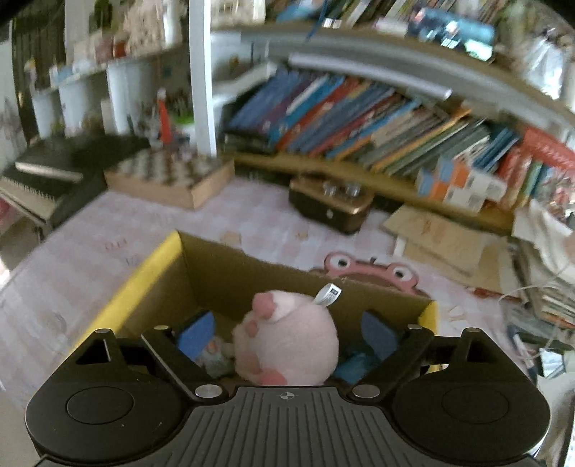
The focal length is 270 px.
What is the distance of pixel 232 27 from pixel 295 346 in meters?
0.528

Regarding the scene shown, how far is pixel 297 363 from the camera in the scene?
176 mm

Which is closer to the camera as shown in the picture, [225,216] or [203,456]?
[203,456]

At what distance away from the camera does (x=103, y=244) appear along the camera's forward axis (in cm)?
38.2

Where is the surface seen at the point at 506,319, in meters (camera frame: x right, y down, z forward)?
(0.323, 0.105, 0.293)

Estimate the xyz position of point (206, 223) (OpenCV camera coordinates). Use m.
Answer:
(-0.137, -0.041, 0.433)

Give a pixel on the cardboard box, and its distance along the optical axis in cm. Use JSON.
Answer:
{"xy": [230, 273], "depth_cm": 23.9}

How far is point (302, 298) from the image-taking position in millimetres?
199

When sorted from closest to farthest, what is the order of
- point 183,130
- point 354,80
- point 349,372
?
point 349,372
point 354,80
point 183,130

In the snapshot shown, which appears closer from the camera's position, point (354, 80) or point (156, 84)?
point (354, 80)

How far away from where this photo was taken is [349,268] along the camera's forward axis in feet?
1.215

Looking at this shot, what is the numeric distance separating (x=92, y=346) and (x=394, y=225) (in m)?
0.456

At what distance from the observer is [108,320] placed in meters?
0.164

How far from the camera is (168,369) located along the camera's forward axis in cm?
6.2

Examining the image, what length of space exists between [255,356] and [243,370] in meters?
0.021

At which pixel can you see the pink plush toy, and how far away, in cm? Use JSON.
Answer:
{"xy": [288, 341], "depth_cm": 18.1}

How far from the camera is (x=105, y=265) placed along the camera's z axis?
34.6 centimetres

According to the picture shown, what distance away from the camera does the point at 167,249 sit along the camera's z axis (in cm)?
22.1

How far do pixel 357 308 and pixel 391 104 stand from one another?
417 millimetres
